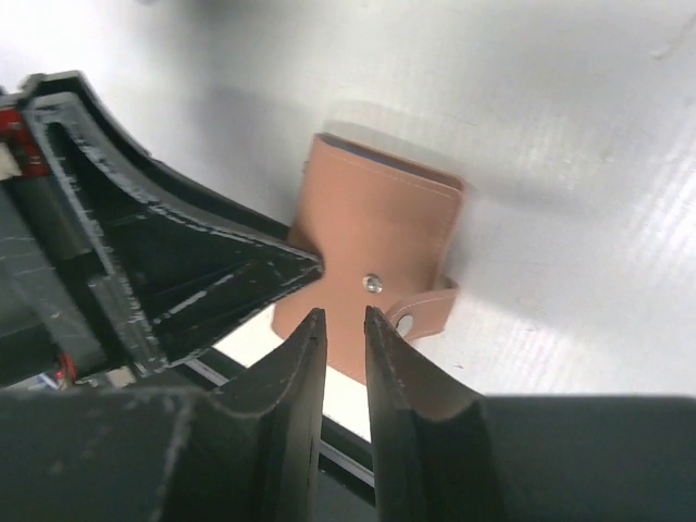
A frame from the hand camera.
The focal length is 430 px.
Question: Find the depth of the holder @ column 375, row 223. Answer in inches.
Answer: approximately 7 in

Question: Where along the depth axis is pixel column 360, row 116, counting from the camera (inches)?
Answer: approximately 7 in

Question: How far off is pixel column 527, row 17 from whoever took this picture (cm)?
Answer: approximately 15 cm

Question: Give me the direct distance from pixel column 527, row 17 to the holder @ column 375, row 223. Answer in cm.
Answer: approximately 9 cm

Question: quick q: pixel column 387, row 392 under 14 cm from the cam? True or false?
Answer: true

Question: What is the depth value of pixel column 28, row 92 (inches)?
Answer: approximately 5 in

